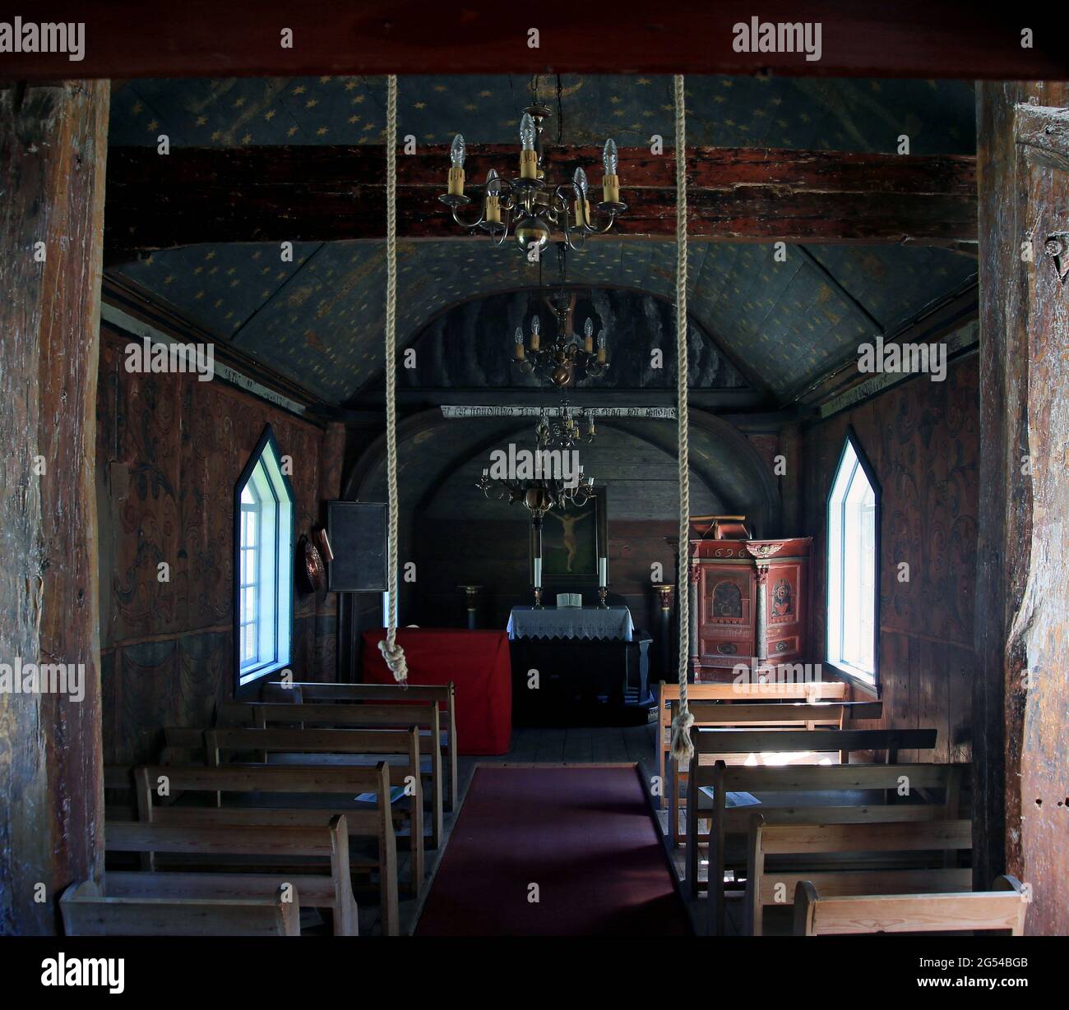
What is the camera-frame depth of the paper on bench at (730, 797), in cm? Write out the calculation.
Edges: (699, 793), (761, 803)
Physical size across the view ≈ 36.7 cm
Apparent size = sqrt((761 - 699)^2 + (803 - 793)^2) = 63 px
Focal length ≈ 830 px
Distance = focal length * physical size / apparent size = 830 * 36.7 / 63 = 483.5 cm
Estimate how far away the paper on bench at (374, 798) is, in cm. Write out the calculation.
Edges: (355, 800), (405, 789)
Physical size across the view ≈ 31.3 cm
Apparent size = sqrt((405 - 355)^2 + (800 - 789)^2) = 51 px
Distance = focal length * physical size / apparent size = 830 * 31.3 / 51 = 509.4 cm
